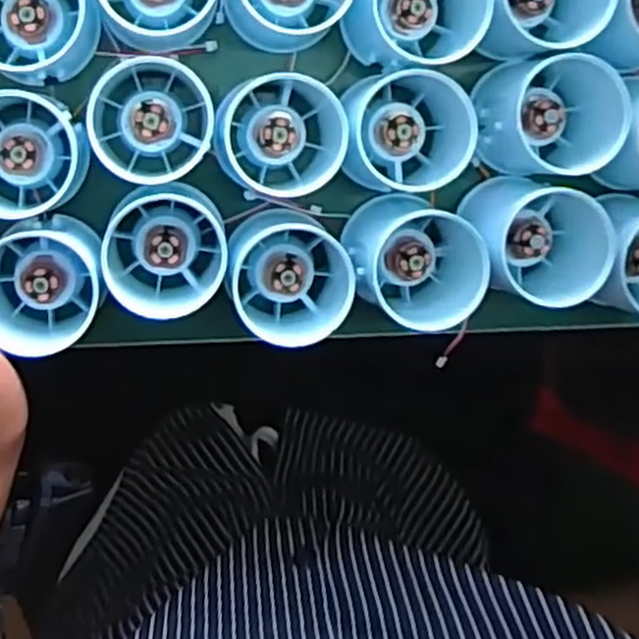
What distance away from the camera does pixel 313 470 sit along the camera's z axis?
0.593 metres

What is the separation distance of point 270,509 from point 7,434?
269 mm

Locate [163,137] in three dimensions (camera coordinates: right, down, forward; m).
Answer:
(-0.069, -0.080, 0.333)

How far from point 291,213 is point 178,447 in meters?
0.256

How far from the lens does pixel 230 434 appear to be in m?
0.578

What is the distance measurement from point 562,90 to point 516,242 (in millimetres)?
77

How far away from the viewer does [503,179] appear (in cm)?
38.8

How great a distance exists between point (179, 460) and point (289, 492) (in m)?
0.079

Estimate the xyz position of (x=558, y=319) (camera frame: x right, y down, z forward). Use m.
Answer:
(0.115, -0.003, 0.405)

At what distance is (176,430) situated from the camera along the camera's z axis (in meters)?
0.571

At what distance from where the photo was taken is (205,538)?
1.810 feet

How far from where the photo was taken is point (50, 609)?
0.568 metres

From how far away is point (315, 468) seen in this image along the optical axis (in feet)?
1.948

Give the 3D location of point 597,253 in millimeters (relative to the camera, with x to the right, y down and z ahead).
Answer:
(121, -32, 364)

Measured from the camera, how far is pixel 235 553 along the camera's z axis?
0.547 meters

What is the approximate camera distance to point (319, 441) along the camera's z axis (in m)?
0.614
